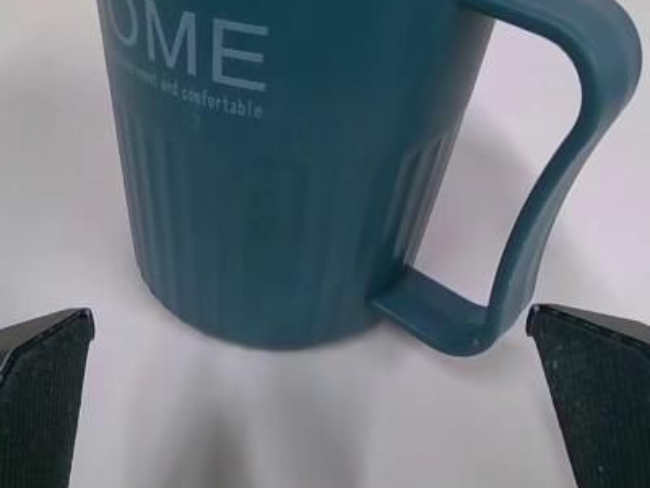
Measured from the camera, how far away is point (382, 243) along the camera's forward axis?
13.4cm

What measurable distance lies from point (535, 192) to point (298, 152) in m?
0.043

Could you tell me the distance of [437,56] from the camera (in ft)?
0.361

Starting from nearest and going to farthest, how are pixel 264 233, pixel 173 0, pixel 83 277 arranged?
pixel 173 0 < pixel 264 233 < pixel 83 277

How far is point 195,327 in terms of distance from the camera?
0.147 metres

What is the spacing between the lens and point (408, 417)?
139 mm

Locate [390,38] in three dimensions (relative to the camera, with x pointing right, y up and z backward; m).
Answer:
(0.010, 0.031, -0.102)

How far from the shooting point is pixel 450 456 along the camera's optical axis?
13.3 cm

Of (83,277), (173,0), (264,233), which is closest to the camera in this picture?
(173,0)

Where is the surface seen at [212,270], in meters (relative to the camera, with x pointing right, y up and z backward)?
(-0.023, -0.006, -0.132)

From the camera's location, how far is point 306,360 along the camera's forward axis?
14.8 centimetres

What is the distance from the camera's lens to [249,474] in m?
0.124

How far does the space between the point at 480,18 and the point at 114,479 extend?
106mm

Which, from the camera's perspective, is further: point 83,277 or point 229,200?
point 83,277

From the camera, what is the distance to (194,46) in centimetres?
10.0

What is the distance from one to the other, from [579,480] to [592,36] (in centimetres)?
6.4

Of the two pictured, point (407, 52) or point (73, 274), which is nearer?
point (407, 52)

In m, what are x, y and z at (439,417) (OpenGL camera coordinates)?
(0.025, -0.038, -0.140)

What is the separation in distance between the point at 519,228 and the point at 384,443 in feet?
0.168

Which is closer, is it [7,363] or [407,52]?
[7,363]

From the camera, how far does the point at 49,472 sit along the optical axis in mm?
74

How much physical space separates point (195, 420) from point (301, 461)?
0.078 feet
